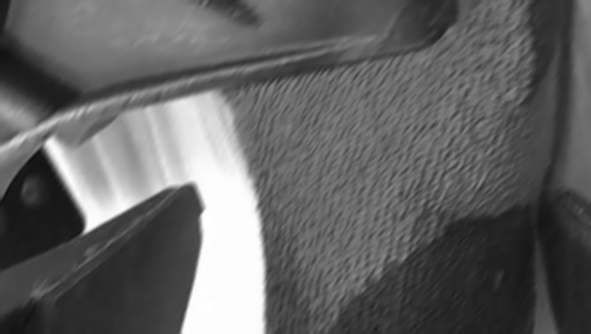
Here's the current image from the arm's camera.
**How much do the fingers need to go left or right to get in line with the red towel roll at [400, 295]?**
right 0.7 centimetres

